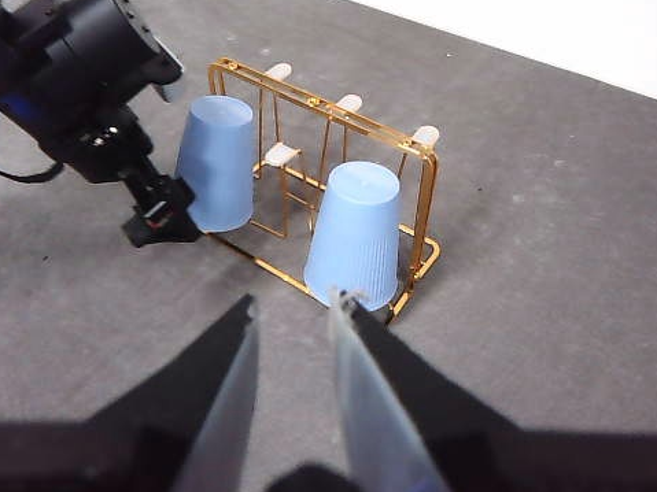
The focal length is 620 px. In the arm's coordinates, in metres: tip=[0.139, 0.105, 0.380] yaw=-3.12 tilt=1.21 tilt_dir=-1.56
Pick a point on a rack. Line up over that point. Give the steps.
Rack: at (320, 108)
Going straight down, the gripper lands at: (297, 477)
Offset right in the picture ≈ 0.017 m
Offset up in the picture ≈ 0.344 m
Picture right, in the arm's axes = (cos(yaw), sin(yaw)) = (cos(-3.12), sin(-3.12)) = (-1.000, -0.022)
Picture up, in the arm's axes = (-sin(yaw), cos(yaw)) = (0.022, -1.000)
Move = offset right · picture right + offset up · picture up = 0.017 · (-1.000, -0.022) + 0.344 · (0.022, -1.000) = (-0.009, -0.344) m
New position = tip + move = (0.139, 0.105) + (-0.009, -0.344) = (0.130, -0.239) m
Length of the move = √((-0.009)² + (-0.344)²) = 0.344 m
Lined up already (within 0.02 m)? 0.344 ≥ 0.02, so no
